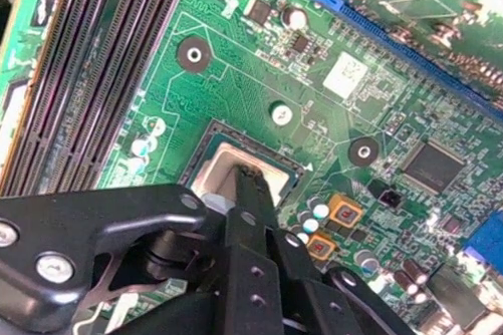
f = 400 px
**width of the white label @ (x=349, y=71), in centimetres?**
1.1 centimeters.

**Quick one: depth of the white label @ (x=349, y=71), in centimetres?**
14.4 centimeters.

